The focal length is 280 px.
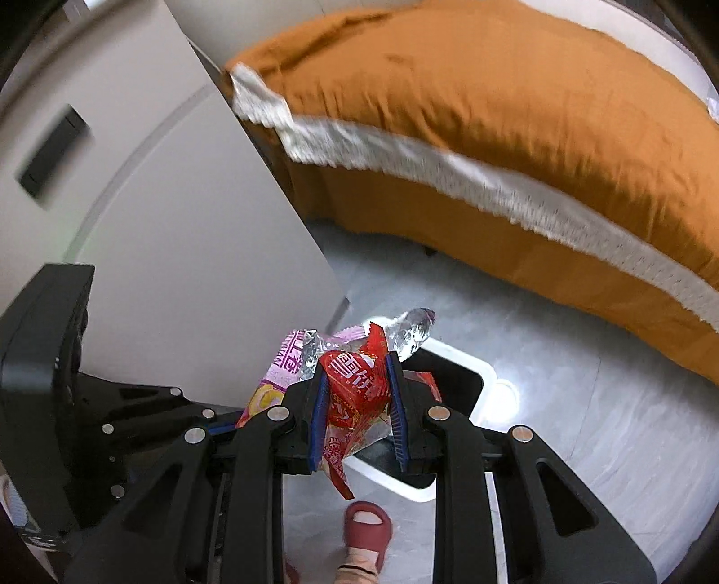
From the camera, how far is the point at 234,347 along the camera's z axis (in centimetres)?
38.7

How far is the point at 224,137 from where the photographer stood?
0.24 m

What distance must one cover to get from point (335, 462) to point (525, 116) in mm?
402

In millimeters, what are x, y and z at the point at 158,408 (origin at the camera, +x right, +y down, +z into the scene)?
(-115, 66, 119)

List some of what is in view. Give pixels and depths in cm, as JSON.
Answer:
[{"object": "orange bed", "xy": [494, 112], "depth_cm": 26.7}, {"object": "grey floor", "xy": [562, 427], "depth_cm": 47.7}, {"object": "red wrapper", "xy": [355, 391], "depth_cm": 10.2}, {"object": "open trash bin", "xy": [454, 364], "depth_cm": 35.6}]

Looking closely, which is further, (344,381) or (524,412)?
(524,412)

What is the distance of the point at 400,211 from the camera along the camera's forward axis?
55.0cm

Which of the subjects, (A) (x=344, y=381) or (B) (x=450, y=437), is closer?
(B) (x=450, y=437)

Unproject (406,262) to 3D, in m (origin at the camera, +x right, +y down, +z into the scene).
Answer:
(0.135, -0.091, 0.766)

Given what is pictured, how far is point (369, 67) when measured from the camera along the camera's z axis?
1.081 ft

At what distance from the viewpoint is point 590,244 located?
30.7 cm

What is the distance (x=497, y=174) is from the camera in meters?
0.33

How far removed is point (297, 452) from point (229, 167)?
31.0 centimetres

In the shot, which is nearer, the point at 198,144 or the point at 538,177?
the point at 198,144

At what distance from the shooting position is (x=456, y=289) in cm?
69.6

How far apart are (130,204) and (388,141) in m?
0.35

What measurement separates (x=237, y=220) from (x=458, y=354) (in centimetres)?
33.5

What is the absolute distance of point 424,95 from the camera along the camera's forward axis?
0.972ft
